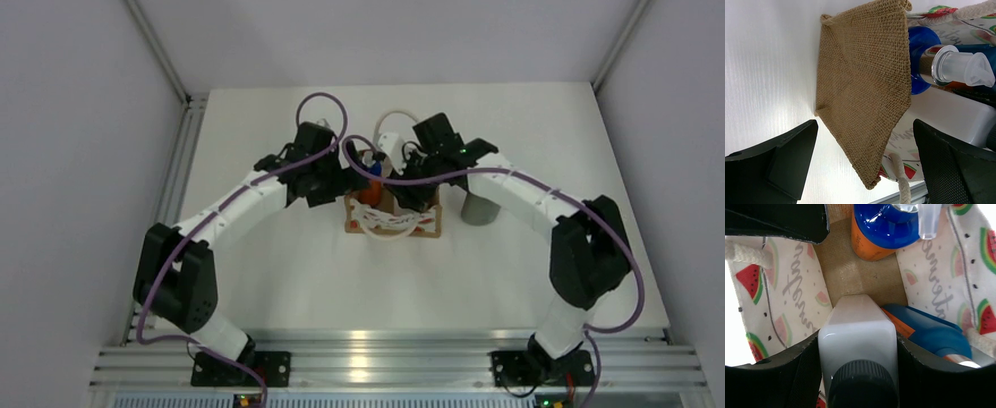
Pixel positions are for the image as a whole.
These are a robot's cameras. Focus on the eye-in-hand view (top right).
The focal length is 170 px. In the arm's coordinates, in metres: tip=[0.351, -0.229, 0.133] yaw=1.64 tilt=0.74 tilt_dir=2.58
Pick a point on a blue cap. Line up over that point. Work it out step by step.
Blue cap: at (915, 86)
Going straight down, the gripper lands at: (863, 123)
Gap right in the image ≈ 0.035 m
Gap up in the image ≈ 0.035 m
Image right, in the arm's axes = (cos(yaw), sin(yaw)) = (cos(1.64), sin(1.64)) = (-0.069, 0.998)
Image up, in the arm's axes = (-sin(yaw), cos(yaw)) = (-0.998, -0.069)
Move = gap right * image right + gap up * image up = 0.035 * (-0.069, 0.998) + 0.035 * (-0.998, -0.069) = (-0.037, 0.033) m
New position = tip + move = (0.351, -0.229) + (-0.037, 0.033) = (0.314, -0.196) m
Length of the move = sqrt((-0.037)^2 + 0.033^2) = 0.050 m
Already lined up (within 0.02 m)? 0.050 >= 0.02, so no
